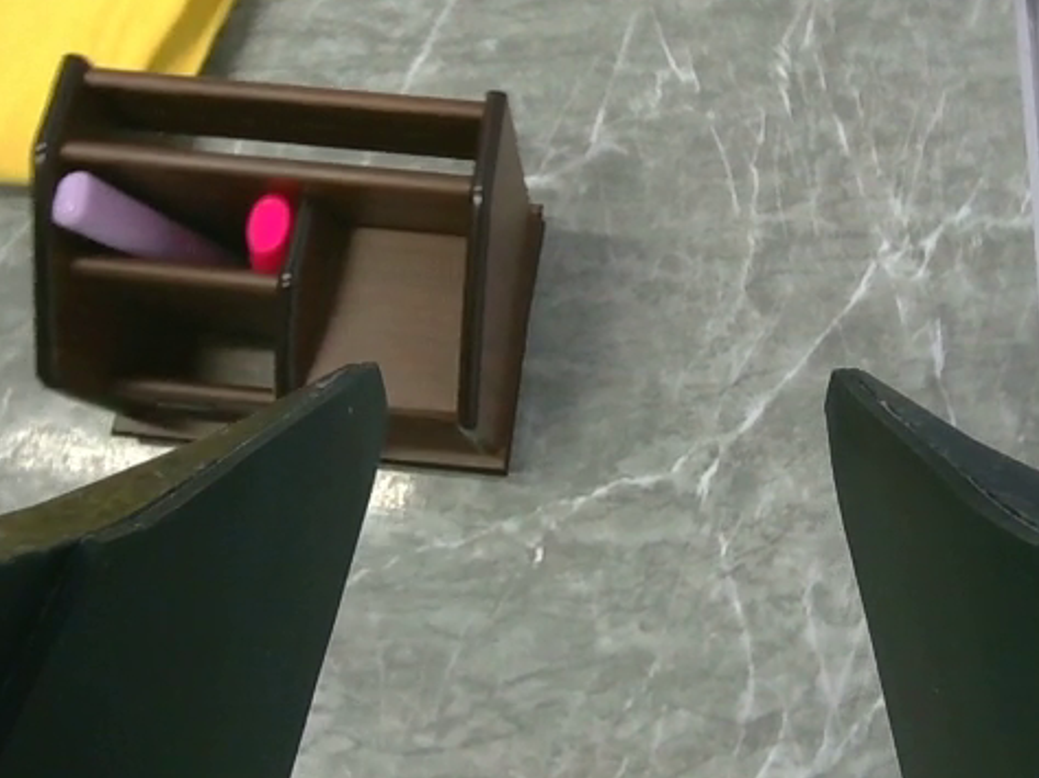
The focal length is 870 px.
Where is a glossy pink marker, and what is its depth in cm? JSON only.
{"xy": [270, 218], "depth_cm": 35.4}
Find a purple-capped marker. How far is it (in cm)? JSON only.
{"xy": [90, 207], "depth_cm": 34.3}
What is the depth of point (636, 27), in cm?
53.0
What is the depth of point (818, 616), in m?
0.416
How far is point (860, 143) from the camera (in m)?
0.506
